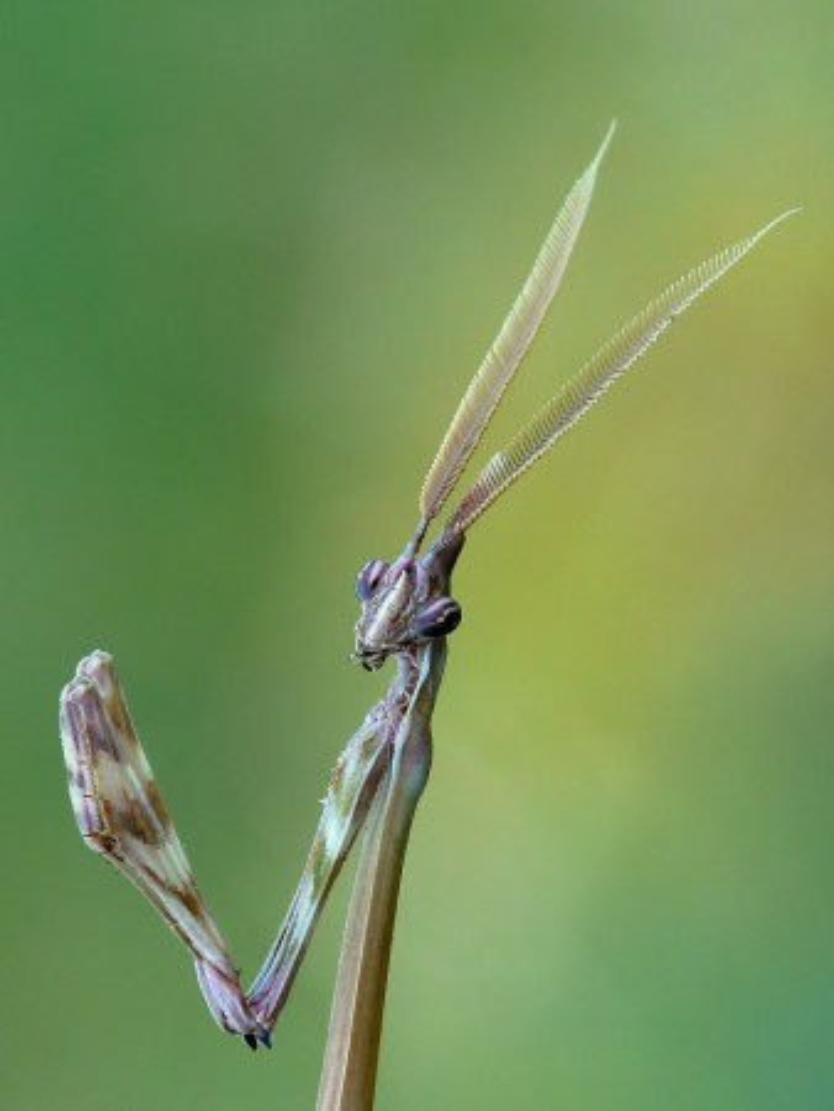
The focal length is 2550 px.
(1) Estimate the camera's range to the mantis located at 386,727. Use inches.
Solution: 3.5 in.
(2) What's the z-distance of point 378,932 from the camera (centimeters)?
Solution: 8.6 cm from the camera.
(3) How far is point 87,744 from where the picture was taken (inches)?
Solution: The camera is 3.4 in from point 87,744.
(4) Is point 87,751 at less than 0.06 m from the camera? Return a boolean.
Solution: false
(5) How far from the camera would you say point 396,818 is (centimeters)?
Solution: Maybe 8.7 cm.
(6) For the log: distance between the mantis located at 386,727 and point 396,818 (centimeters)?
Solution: Somewhere around 0.3 cm.
